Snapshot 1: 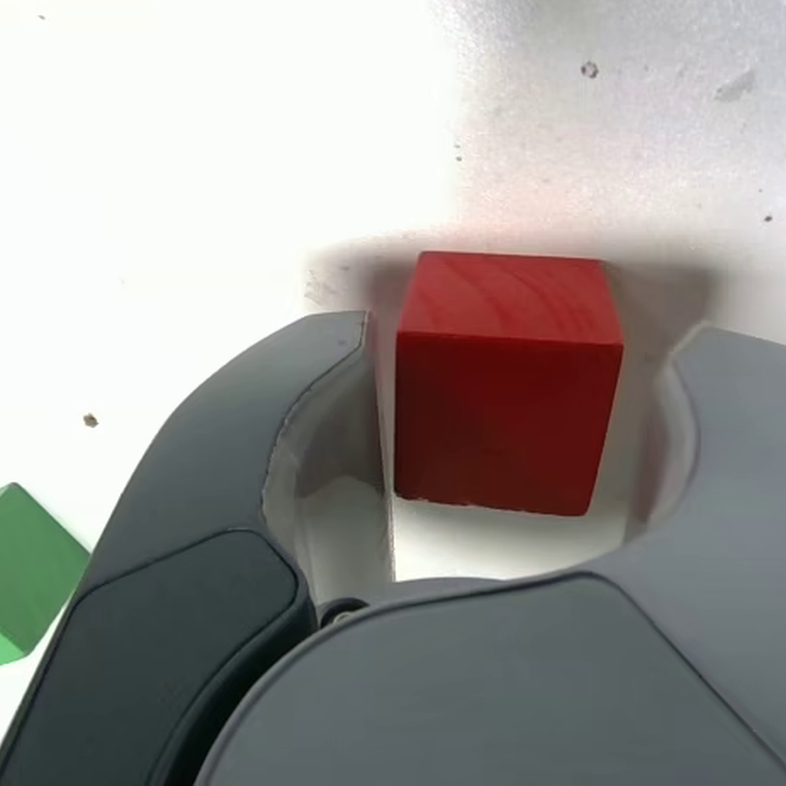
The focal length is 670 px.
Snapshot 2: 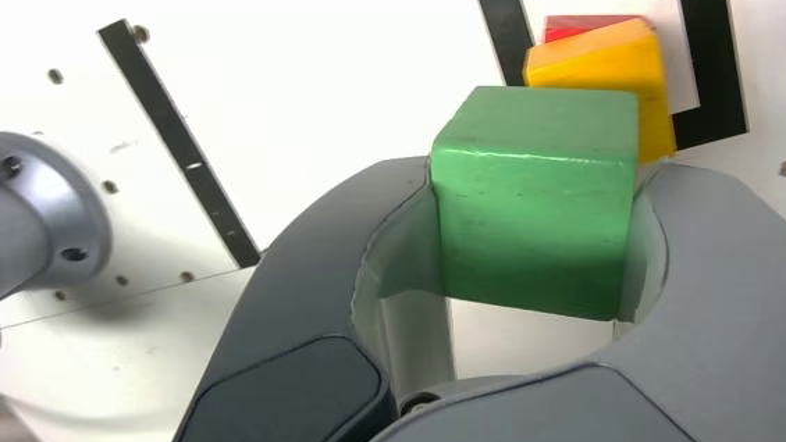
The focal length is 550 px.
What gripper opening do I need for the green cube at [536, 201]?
approximately 0.037 m
